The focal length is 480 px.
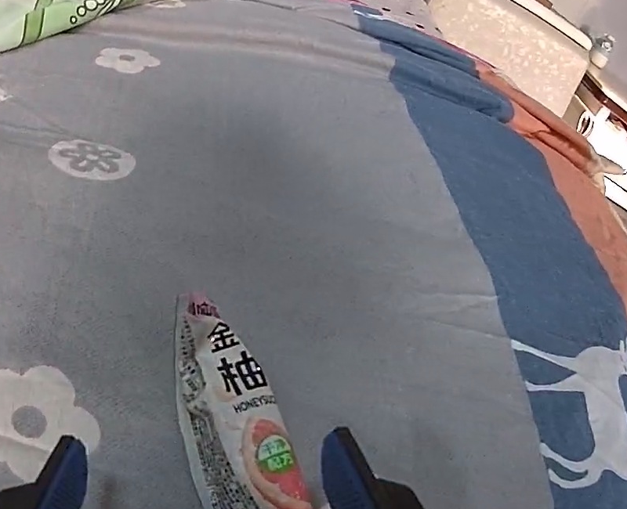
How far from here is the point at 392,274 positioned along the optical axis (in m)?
0.245

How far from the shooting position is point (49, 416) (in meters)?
0.140

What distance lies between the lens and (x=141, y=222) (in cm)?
21.3

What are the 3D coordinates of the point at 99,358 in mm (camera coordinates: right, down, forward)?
(-78, 38, 162)

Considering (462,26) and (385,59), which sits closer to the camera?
(385,59)

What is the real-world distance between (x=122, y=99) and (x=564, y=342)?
0.305m

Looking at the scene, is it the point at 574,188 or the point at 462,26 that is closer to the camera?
the point at 574,188

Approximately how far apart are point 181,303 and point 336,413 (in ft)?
0.252

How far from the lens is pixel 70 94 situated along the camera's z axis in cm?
26.9

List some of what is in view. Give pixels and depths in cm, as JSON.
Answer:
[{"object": "long snack wrapper", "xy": [243, 462], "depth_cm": 14.2}, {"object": "bed", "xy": [124, 227], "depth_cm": 20.8}]

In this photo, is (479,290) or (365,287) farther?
(479,290)

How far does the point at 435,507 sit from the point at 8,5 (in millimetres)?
465

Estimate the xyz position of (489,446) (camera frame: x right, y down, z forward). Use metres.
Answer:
(0.083, 0.081, 0.195)

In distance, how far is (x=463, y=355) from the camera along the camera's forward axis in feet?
0.737

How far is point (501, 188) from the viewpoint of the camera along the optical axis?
1.123 ft

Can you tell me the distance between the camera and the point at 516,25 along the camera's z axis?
0.983 metres

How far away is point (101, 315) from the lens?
17.4 cm

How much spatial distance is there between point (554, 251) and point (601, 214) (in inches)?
5.36
